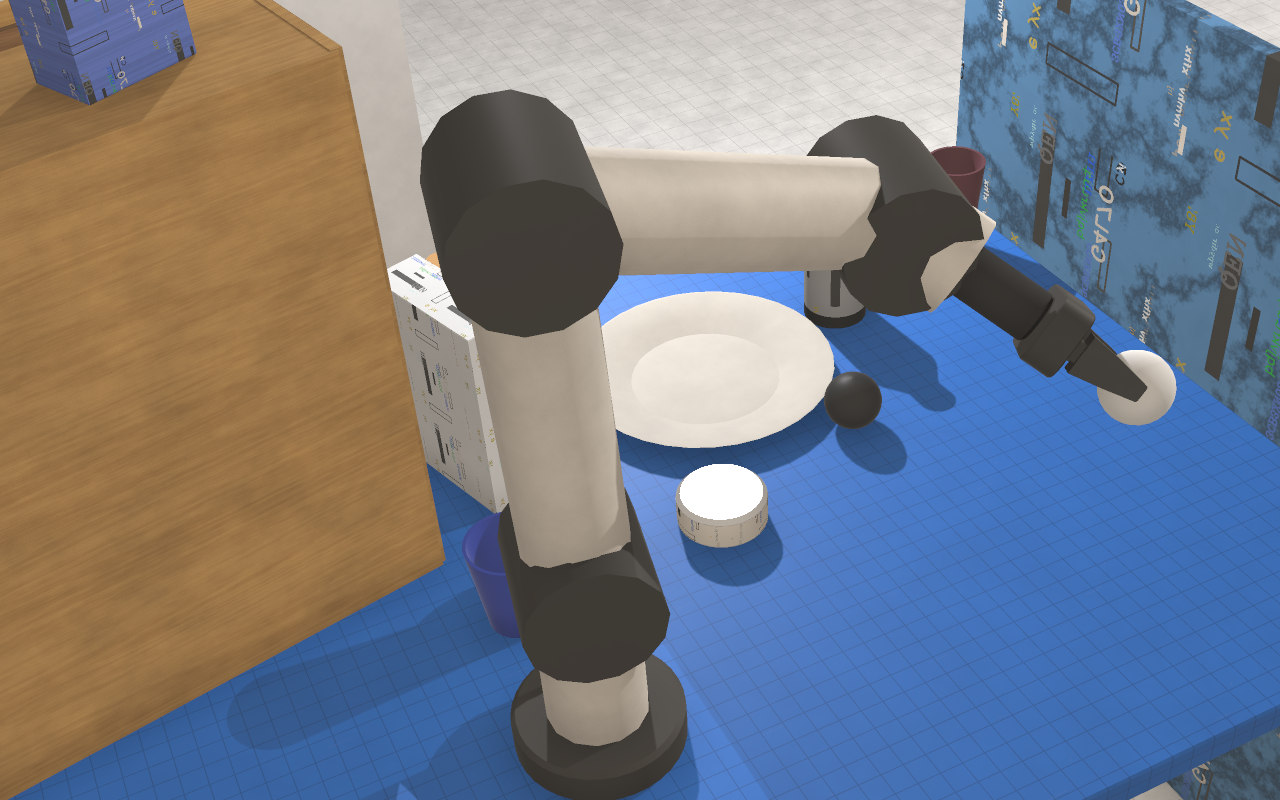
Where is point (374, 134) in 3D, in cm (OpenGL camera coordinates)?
(-43.7, 43.7, -255.6)

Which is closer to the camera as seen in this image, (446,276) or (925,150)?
(446,276)

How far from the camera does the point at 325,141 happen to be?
114.0 centimetres

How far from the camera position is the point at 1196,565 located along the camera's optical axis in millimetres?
1363

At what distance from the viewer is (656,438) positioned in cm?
152.1

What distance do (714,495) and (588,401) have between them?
437mm

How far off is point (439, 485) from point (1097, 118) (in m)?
0.81

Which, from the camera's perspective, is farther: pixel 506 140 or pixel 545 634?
pixel 545 634

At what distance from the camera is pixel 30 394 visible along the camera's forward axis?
1091 millimetres

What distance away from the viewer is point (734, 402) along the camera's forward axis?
1580mm

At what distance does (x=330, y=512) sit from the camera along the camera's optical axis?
131.4cm

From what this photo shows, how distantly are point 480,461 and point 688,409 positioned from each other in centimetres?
24.2

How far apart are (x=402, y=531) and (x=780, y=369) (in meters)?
0.46

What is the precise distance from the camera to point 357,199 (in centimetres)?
118.1

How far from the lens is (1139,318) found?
1727 mm

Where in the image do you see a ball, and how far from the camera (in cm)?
[853,400], 150.3 cm

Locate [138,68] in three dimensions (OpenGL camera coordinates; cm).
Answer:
(-35.2, 23.3, -108.9)

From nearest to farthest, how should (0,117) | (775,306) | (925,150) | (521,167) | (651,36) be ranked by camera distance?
(521,167) < (0,117) < (925,150) < (775,306) < (651,36)
